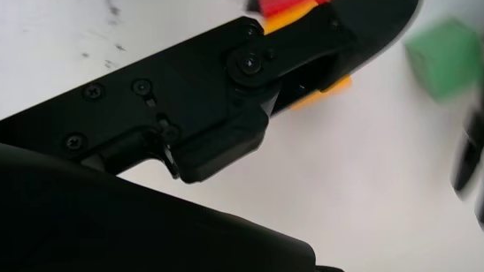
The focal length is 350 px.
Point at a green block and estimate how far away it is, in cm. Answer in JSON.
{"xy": [443, 53], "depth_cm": 28.4}
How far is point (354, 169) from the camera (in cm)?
41.9
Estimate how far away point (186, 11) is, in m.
0.28
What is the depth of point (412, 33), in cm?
31.7
